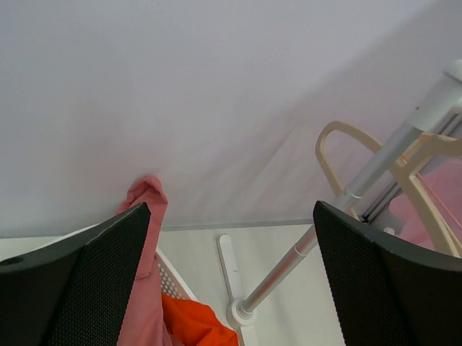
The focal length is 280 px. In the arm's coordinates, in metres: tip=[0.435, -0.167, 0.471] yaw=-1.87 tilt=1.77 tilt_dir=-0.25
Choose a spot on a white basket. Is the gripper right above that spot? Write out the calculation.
White basket: pixel (174, 286)
Spot straight below the gripper: below the picture
Gap right in the picture ≈ -0.007 m
Gap up in the picture ≈ 0.174 m
Picture right, in the arm's axes = (cos(yaw), sin(yaw)) = (cos(-1.87), sin(-1.87)) = (-0.295, -0.956)
Picture up, in the arm's axes = (-sin(yaw), cos(yaw)) = (0.956, -0.295)
Move = gap right × picture right + gap up × picture up = -0.007 × (-0.295, -0.956) + 0.174 × (0.956, -0.295) = (0.168, -0.045) m
Goal = tip + move = (0.435, -0.167) + (0.168, -0.045) = (0.603, -0.212) m
Distance to move = √(0.168² + (-0.045)²) = 0.174 m
Lined up (within 0.02 m)? 0.174 ≥ 0.02, so no
